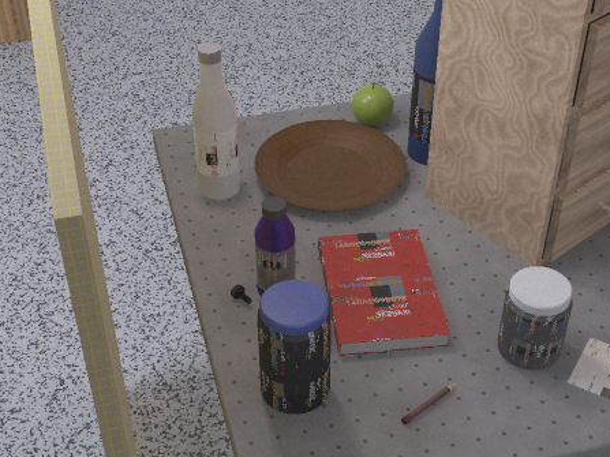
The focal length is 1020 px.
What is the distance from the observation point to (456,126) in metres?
1.355

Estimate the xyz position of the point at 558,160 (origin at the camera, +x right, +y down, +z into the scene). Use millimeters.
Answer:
(312, -84, 1241)

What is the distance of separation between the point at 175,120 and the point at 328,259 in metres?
1.439

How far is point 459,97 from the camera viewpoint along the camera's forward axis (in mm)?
1327

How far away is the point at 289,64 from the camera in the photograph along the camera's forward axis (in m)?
2.907

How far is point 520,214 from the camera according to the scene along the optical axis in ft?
4.363

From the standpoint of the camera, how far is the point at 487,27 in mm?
1233

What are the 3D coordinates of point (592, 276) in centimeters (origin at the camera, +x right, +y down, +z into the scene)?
(38.5, 6.4, 134.5)

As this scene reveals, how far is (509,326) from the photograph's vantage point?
1190 millimetres

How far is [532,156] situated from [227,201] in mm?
450

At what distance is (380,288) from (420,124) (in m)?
0.312

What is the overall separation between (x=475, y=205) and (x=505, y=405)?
324 millimetres

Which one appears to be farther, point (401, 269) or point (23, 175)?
point (23, 175)

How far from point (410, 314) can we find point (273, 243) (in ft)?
0.628

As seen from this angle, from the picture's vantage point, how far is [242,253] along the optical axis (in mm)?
1384

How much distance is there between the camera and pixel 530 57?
120.0 cm

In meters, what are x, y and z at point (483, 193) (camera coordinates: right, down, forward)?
(0.242, -0.048, 1.369)

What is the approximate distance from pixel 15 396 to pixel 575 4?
4.396ft

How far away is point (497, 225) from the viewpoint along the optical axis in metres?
1.376
